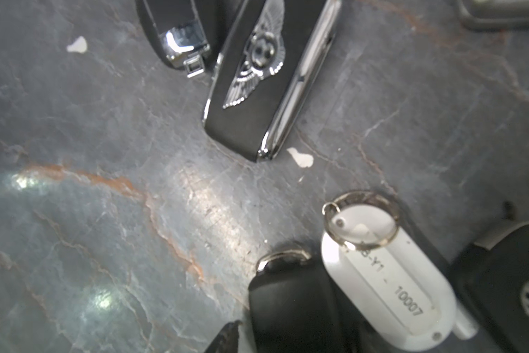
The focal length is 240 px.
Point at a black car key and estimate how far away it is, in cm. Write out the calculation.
Position in the image: (300, 340)
Edges: (255, 342), (340, 324)
Span in pixels = sqrt((340 - 255)^2 + (342 - 324)^2) = 87 px
Physical span ≈ 3.2 cm
Depth = focal length * physical span / span in pixels = 240 * 3.2 / 87 = 8.8 cm
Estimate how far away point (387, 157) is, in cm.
9.3
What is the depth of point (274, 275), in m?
0.09
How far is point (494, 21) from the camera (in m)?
0.08
